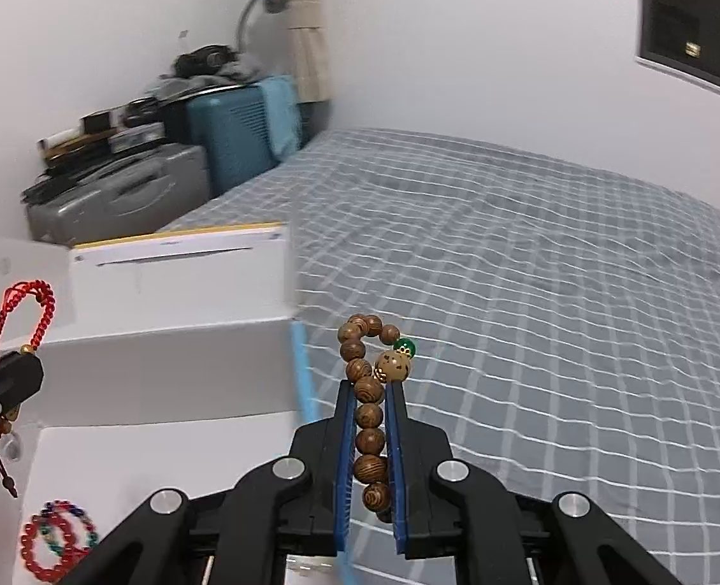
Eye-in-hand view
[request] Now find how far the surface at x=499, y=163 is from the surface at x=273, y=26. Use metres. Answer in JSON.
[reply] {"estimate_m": 0.866}
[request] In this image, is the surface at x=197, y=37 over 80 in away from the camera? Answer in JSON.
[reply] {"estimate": false}
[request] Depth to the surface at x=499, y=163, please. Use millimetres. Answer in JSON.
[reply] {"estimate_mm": 993}
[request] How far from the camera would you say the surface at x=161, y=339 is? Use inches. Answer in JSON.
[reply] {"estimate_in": 12.0}
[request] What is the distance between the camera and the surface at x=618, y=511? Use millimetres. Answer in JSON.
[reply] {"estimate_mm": 265}
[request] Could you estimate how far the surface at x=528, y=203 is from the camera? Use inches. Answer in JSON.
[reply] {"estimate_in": 33.6}
